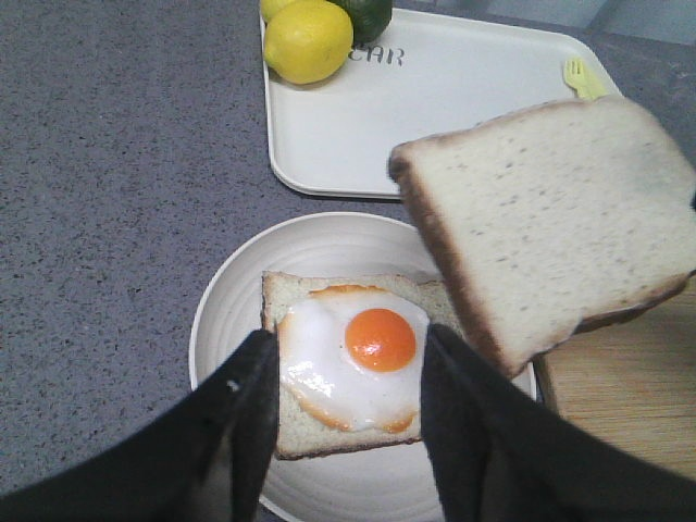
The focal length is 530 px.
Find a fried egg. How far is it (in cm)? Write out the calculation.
Position in the image: (351, 339)
Edge pixels: (345, 430), (355, 285)
Size in the image = sqrt((355 - 345)^2 + (430 - 285)^2) = 145 px
Physical size: about 8.7 cm
Distance = focal length * physical size / size in the image = 530 * 8.7 / 145 = 31.8 cm
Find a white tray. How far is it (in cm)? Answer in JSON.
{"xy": [450, 73], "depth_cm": 53.4}
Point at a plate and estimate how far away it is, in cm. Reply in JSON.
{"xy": [383, 484], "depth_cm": 28.6}
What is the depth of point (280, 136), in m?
0.42
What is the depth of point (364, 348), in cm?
30.3
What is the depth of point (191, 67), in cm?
45.4
